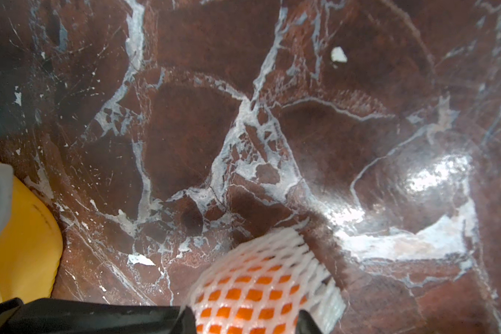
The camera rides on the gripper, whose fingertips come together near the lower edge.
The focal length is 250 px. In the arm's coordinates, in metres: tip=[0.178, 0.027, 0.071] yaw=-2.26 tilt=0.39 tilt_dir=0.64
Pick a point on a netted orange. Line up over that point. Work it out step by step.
Netted orange: pixel (242, 296)
Going straight down, the gripper lands at: (282, 232)
Offset right in the image: about -0.011 m
Offset up in the image: about -0.016 m
Image right, in the arm's axes = (cos(yaw), sin(yaw)) = (cos(-2.26), sin(-2.26)) = (-0.636, -0.772)
Image up, in the arm's axes = (-sin(yaw), cos(yaw)) = (0.772, -0.636)
Move = offset right * image right + offset up * image up = -0.011 * (-0.636, -0.772) + (-0.016) * (0.772, -0.636) = (-0.005, 0.019) m
New position = tip + move = (0.178, 0.027) + (-0.005, 0.019) = (0.173, 0.046) m
Distance to move = sqrt((-0.005)^2 + 0.019^2) = 0.01965 m
Lined up before the move (within 0.02 m)? 0.01965 < 0.02, so yes
